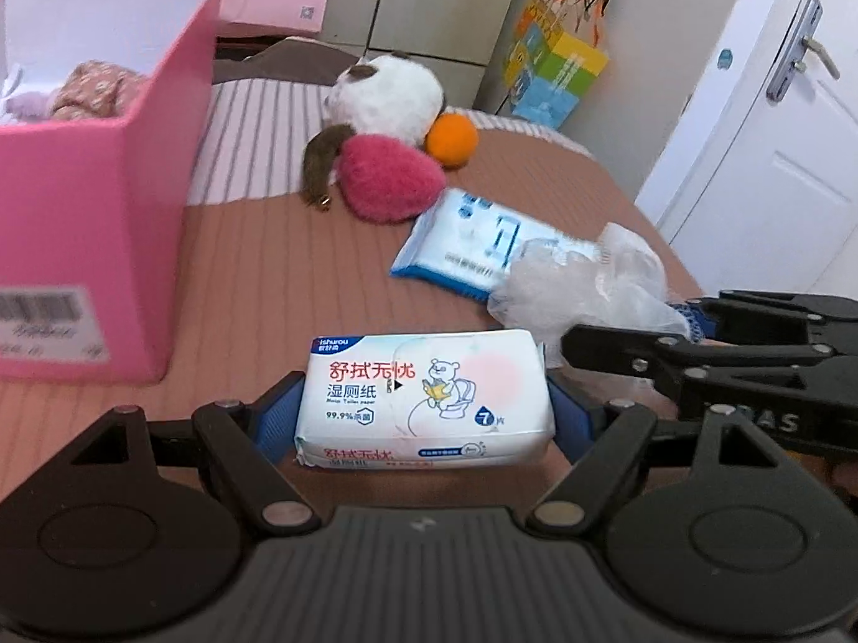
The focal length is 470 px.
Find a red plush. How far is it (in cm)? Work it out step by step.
Position in the image: (389, 180)
Opposite edges: (338, 158), (431, 205)
Apparent span = √((431 - 338)² + (205 - 158)²) = 104 px
Actual span ≈ 6.1 cm
Depth = focal length · actual span / apparent span = 470 · 6.1 / 104 = 27.6 cm
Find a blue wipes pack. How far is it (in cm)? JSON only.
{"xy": [461, 245], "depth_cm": 25.1}
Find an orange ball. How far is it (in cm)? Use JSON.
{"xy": [451, 141], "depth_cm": 32.3}
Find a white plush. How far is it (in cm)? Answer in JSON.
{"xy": [399, 102], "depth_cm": 28.8}
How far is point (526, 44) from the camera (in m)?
0.84
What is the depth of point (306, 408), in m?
0.13
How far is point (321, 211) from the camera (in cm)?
26.2
